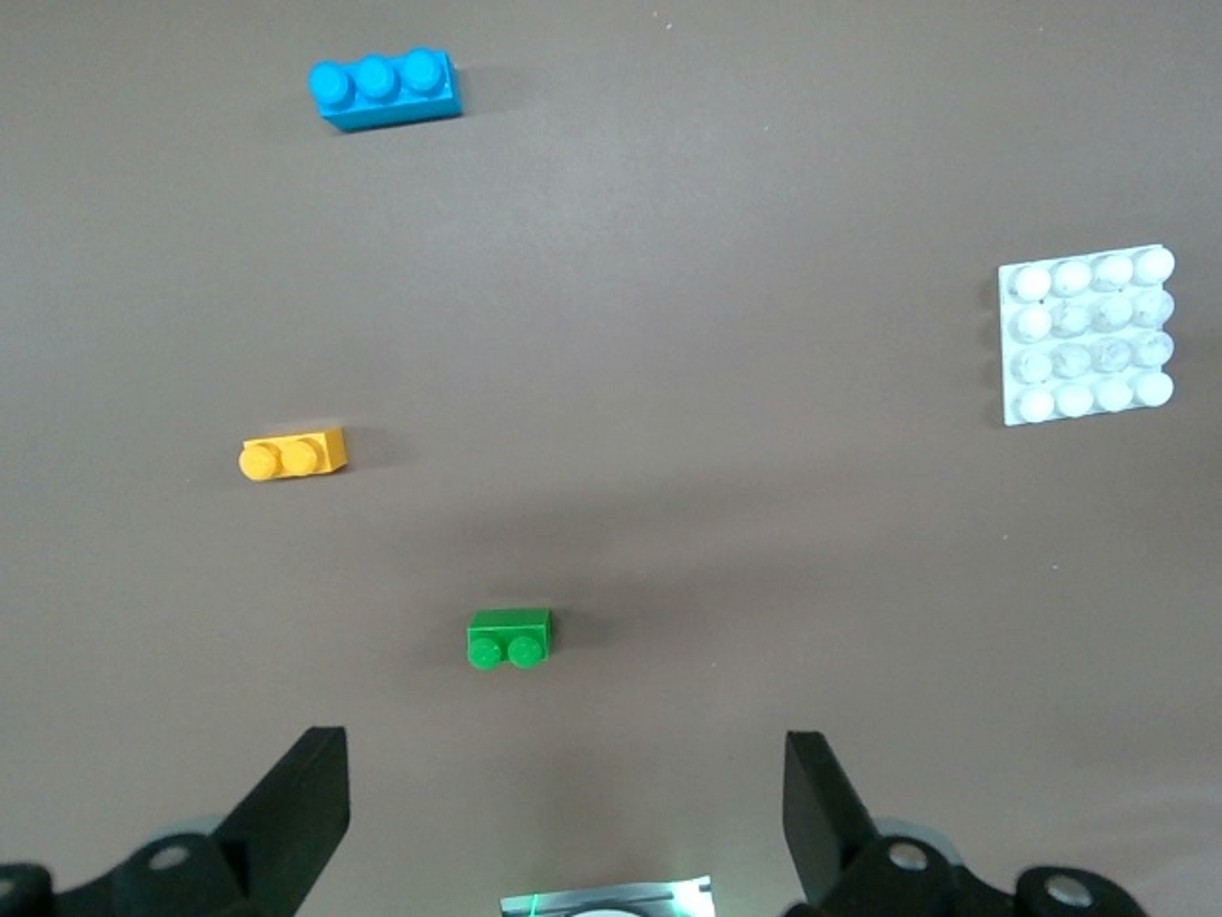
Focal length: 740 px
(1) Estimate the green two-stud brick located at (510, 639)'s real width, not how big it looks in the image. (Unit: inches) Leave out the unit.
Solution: 1.8
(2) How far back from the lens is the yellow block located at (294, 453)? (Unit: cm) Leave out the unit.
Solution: 54.0
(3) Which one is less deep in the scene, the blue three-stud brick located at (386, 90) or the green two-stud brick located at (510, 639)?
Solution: blue three-stud brick
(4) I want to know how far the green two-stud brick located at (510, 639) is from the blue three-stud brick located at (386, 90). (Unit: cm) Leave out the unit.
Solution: 40.7
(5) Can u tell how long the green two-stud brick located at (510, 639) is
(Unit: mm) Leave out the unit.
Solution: 65
